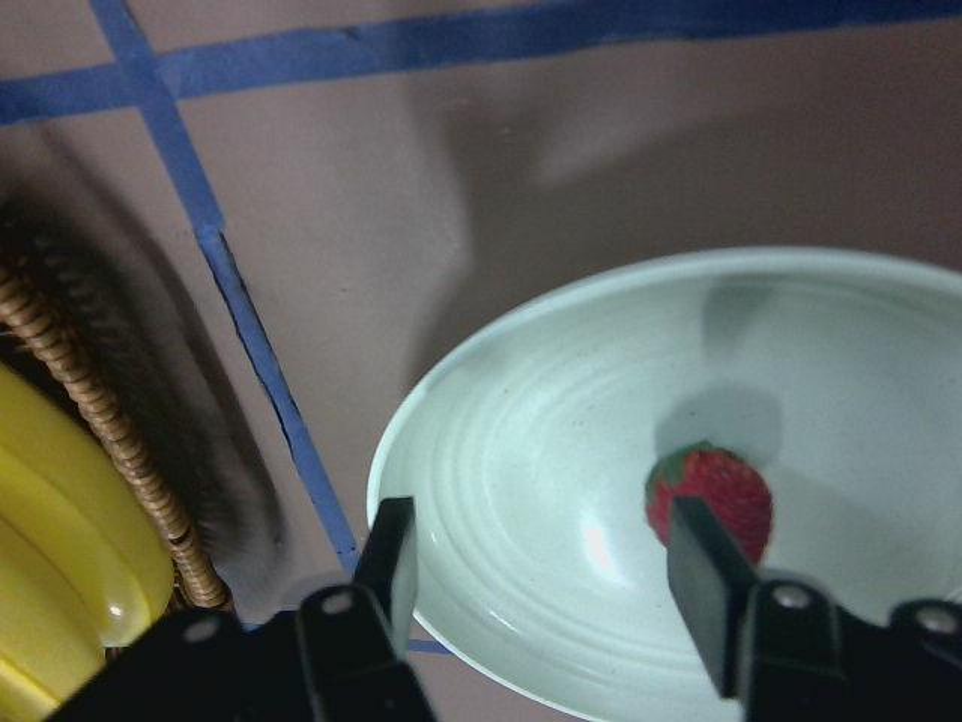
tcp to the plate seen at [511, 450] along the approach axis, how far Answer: 0.041 meters
